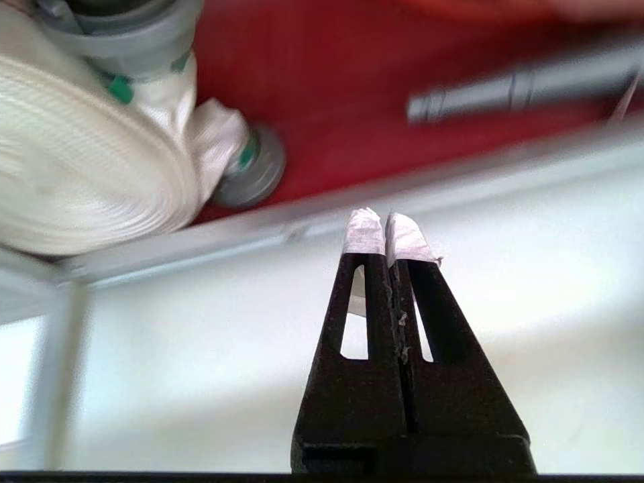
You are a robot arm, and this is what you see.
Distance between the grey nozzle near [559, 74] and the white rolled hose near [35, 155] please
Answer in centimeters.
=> Approx. 47.1 cm
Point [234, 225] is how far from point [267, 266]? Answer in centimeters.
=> Approx. 5.5 cm
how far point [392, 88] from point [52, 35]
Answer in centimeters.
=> Approx. 35.1 cm
